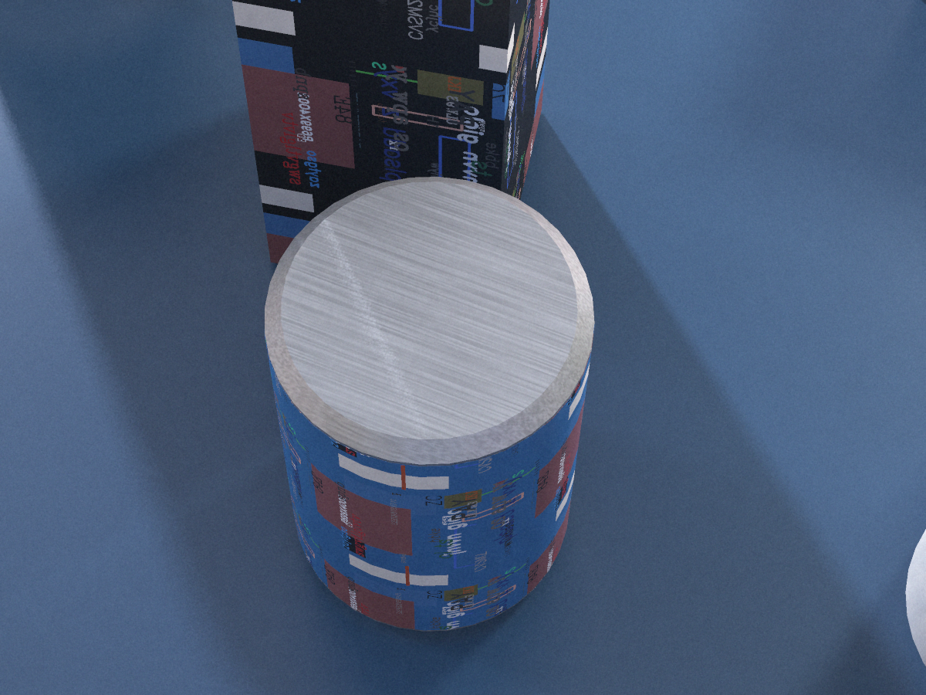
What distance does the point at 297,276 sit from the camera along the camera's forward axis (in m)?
0.442

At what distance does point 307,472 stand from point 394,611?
2.46 inches

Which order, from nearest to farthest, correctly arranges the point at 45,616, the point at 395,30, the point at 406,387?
the point at 406,387 < the point at 395,30 < the point at 45,616

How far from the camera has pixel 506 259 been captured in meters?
0.445

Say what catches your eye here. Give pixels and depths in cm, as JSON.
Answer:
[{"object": "can", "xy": [430, 397], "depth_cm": 42.8}]

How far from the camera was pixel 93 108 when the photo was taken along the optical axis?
23.53 inches

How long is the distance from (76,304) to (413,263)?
157 millimetres

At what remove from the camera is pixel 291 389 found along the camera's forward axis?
1.418 feet

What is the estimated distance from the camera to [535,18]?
1.694ft

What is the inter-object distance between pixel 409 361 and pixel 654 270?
0.515 ft

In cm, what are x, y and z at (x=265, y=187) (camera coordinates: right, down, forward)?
(-5.4, -4.3, 53.6)

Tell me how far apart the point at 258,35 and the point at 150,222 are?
117 mm

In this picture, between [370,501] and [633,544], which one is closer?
[370,501]

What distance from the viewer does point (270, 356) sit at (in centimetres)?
43.7

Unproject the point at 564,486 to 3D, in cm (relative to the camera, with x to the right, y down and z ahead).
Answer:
(2.5, 3.4, 48.3)

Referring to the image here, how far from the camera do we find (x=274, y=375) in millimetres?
439

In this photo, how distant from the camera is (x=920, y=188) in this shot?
587mm

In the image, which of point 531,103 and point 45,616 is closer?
point 45,616
